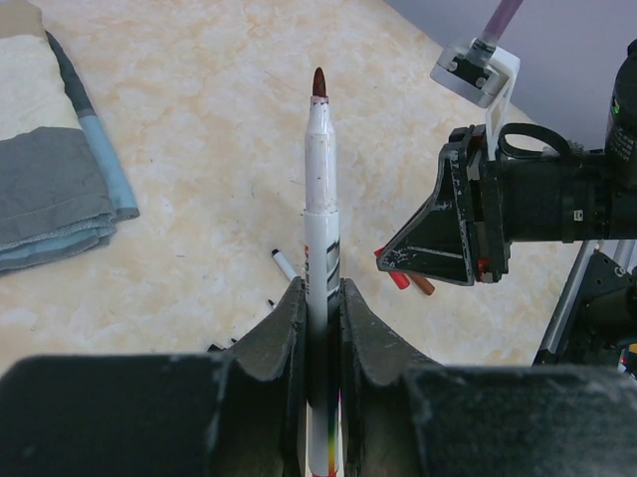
Q1. distance from camera to the point at [617, 100]?
A1. 173 millimeters

Q2. Checking: how far is the point at [21, 340] from the point at [349, 74]?
A2. 475 millimeters

Q3. Camera-to-point at [187, 328] range?
A3. 348 millimeters

Q4. Depth check: which is nearer the camera, the point at [349, 74] or the point at [21, 340]?
A4. the point at [21, 340]

Q5. Please give distance of the point at [617, 100] from the point at [187, 328].
A5. 341 millimeters

